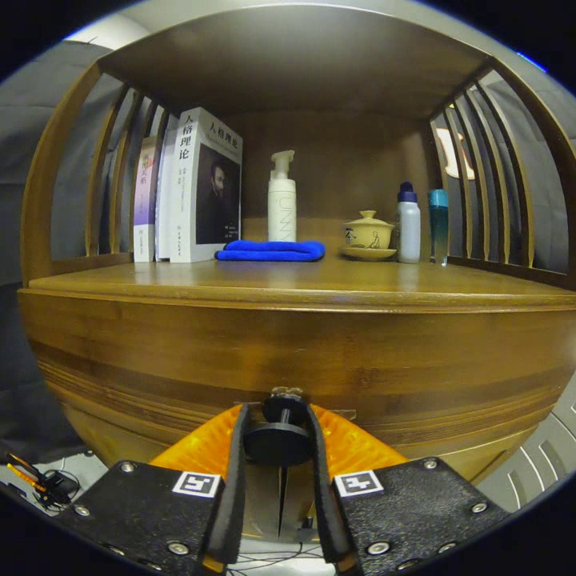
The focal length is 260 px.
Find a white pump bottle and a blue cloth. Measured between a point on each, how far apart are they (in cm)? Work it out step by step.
White pump bottle: at (281, 185), depth ~ 35.3 cm
Blue cloth: at (242, 250), depth ~ 33.6 cm
Gap across the image ~ 13.0 cm
Depth gap = 35.3 - 33.6 = 1.7 cm
Distance = sqrt(gap across the image**2 + depth gap**2) = sqrt(13.0**2 + 1.7**2) = 13.1 cm
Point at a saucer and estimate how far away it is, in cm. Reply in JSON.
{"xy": [359, 253], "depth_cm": 34.1}
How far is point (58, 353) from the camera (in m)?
0.17
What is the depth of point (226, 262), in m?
0.31
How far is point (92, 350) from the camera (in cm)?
16.0
